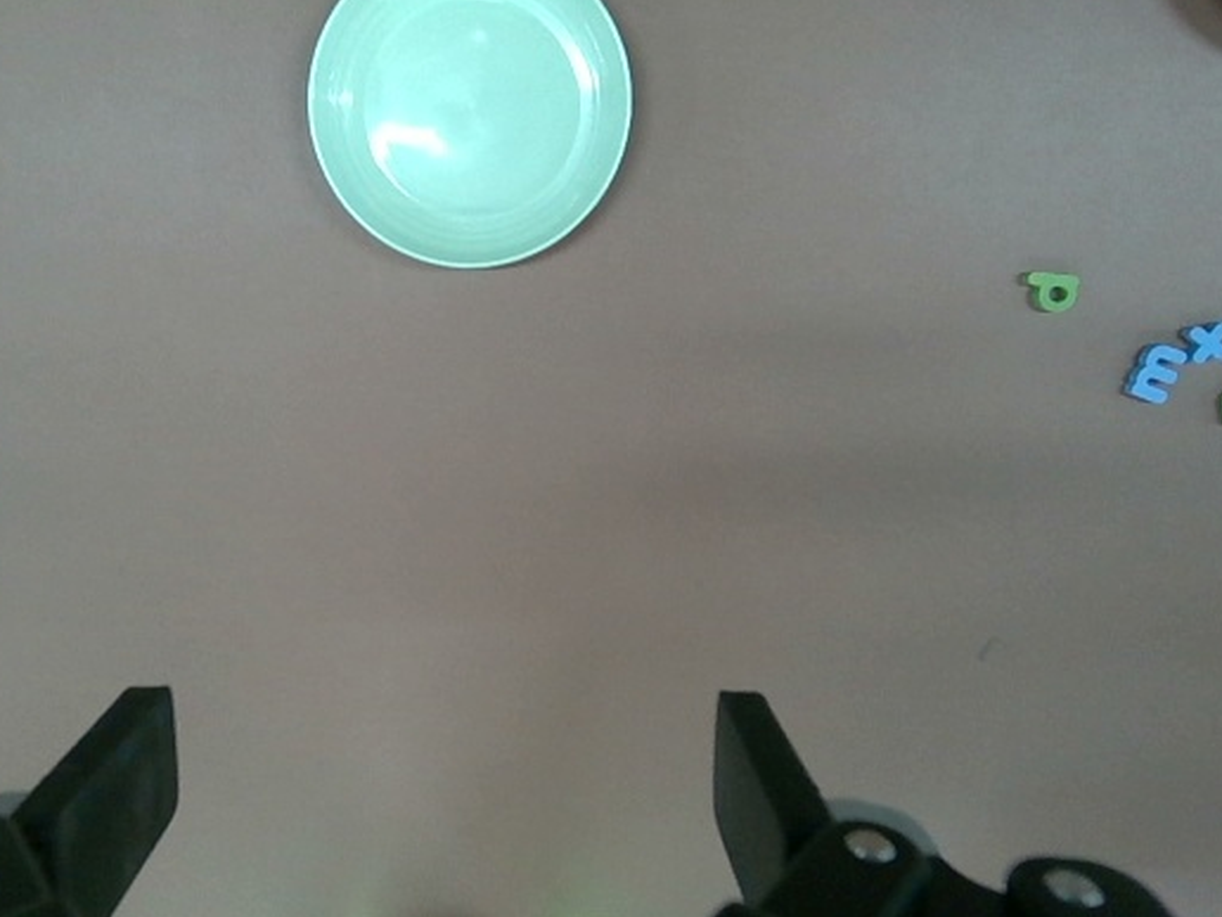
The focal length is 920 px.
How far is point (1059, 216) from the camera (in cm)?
58.9
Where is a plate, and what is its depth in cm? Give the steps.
Pixel: (472, 77)
Endpoints: (309, 99), (631, 99)
Span in the image = 631 - 309 = 322 px
Physical span: about 20.0 cm
Distance from the camera = focal length * physical span / span in the image = 920 * 20.0 / 322 = 57.1 cm
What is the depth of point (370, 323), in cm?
61.8
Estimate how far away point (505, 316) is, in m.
0.613
